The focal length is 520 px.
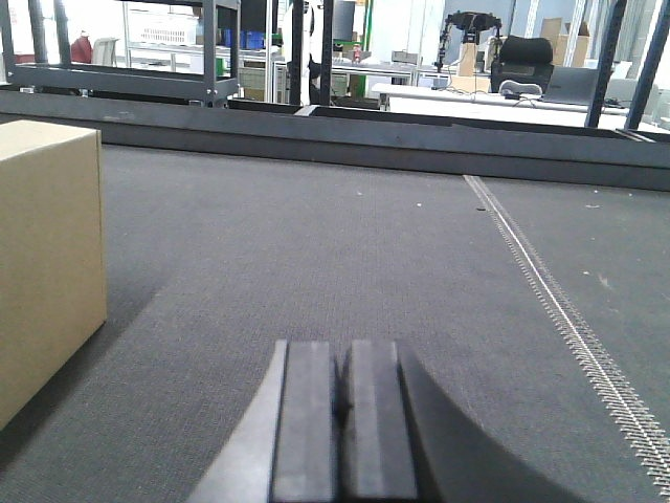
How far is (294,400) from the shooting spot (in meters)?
0.091

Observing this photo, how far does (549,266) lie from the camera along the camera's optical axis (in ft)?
1.892

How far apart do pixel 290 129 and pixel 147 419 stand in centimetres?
69.6

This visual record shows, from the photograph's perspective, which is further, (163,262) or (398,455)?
(163,262)

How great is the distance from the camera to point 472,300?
491 millimetres

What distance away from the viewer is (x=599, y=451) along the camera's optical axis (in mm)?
315

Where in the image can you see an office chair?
(521, 58)

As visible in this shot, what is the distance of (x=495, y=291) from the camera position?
51.1 centimetres

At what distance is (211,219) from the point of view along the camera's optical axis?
25.42 inches

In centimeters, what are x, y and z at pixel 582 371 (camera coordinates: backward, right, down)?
(-39.3, 18.6, 10.3)

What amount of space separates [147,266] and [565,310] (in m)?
0.401

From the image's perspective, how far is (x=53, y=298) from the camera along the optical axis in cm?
33.5

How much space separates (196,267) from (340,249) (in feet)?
0.525

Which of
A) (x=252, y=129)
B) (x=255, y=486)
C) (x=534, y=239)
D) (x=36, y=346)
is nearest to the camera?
(x=255, y=486)

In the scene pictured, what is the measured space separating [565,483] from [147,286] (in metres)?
0.362

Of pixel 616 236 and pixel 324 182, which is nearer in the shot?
pixel 616 236

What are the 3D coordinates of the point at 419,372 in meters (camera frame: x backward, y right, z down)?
(-0.100, 0.016, 0.027)

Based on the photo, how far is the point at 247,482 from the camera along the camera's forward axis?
0.243 ft
